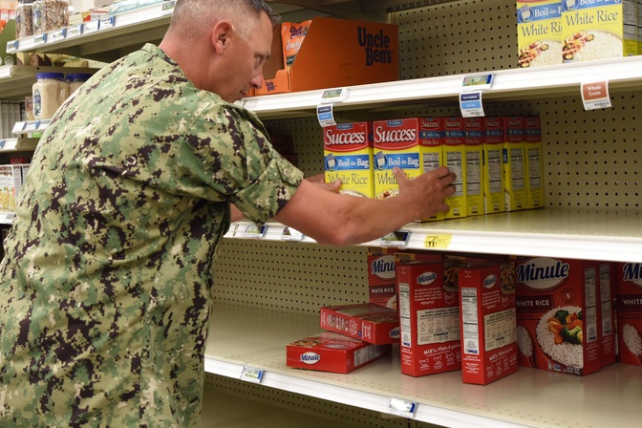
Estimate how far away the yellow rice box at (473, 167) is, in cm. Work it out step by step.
Opposite edges: (472, 118), (475, 215)
True size ~ 27.3 cm
Size in pixels = sqrt((475 - 472)**2 + (215 - 118)**2) = 97 px
Focal length ~ 860 px
Depth = focal length * true size / size in pixels = 860 * 27.3 / 97 = 242.0 cm
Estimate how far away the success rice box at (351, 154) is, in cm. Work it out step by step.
Opposite edges: (348, 122), (350, 194)
True size ~ 21.1 cm
Size in pixels = sqrt((350 - 348)**2 + (194 - 122)**2) = 72 px
Depth = focal length * true size / size in pixels = 860 * 21.1 / 72 = 252.0 cm
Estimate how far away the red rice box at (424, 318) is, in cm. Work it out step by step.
Opposite edges: (424, 261), (430, 374)
True size ~ 32.6 cm
Size in pixels = sqrt((430 - 424)**2 + (374 - 261)**2) = 113 px
Depth = focal length * true size / size in pixels = 860 * 32.6 / 113 = 248.1 cm
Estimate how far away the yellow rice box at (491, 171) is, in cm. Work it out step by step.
Opposite edges: (493, 117), (494, 213)
True size ~ 27.8 cm
Size in pixels = sqrt((494 - 493)**2 + (213 - 117)**2) = 96 px
Depth = focal length * true size / size in pixels = 860 * 27.8 / 96 = 249.0 cm
